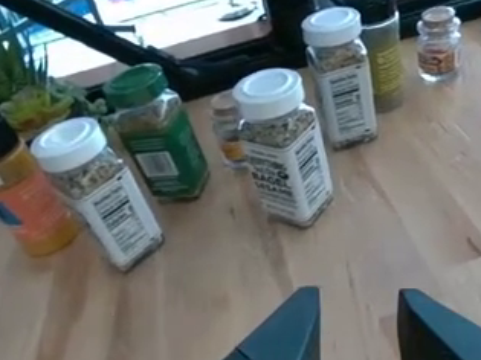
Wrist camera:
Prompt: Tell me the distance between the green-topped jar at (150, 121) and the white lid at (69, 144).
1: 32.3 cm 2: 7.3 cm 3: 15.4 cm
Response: 2

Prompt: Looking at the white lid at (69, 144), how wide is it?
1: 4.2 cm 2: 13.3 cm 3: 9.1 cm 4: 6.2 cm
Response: 1

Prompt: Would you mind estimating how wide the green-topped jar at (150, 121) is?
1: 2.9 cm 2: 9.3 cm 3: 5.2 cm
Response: 3

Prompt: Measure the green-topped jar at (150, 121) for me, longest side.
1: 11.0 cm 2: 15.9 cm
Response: 1

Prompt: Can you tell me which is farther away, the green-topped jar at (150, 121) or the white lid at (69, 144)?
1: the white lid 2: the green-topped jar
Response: 2

